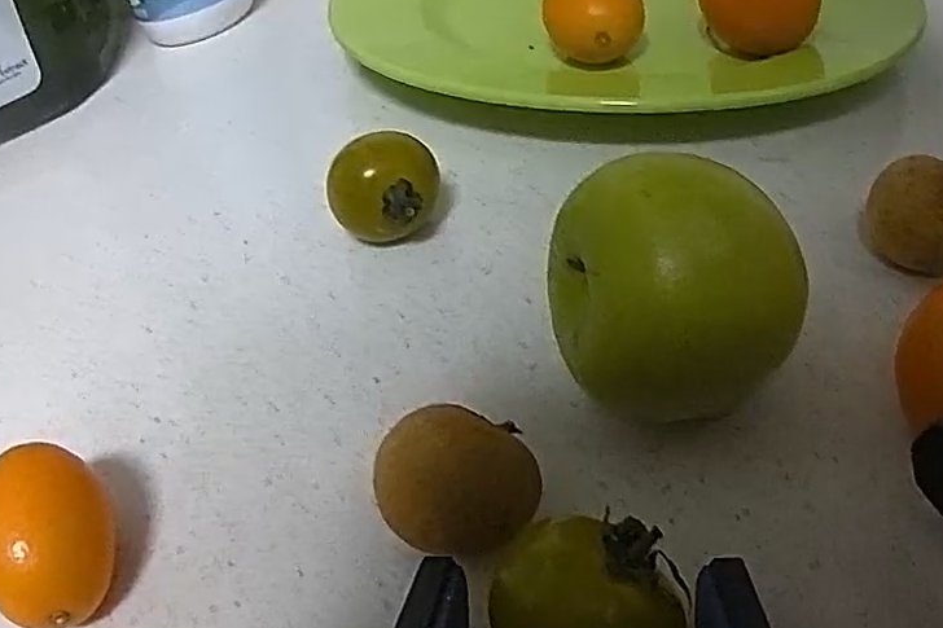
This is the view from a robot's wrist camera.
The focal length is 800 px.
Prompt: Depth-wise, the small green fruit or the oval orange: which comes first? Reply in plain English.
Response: The closer one is the oval orange.

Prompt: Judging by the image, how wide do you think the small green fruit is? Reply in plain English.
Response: 2.8 cm or so.

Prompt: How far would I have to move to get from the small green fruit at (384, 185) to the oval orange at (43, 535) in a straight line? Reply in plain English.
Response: About 10.9 cm.

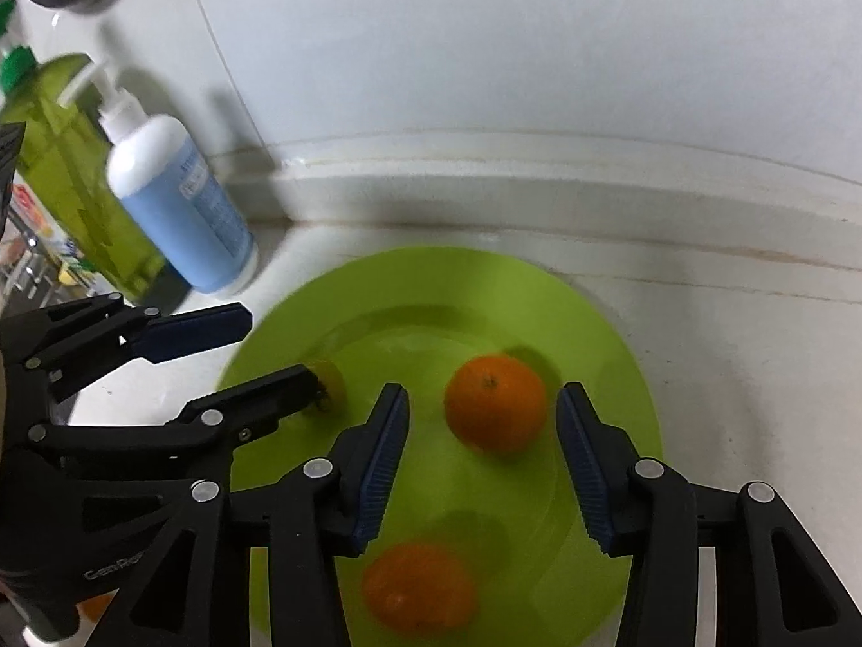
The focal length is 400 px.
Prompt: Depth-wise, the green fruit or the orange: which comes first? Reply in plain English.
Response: The closer one is the orange.

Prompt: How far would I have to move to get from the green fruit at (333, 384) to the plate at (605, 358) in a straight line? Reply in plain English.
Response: About 12.3 cm.

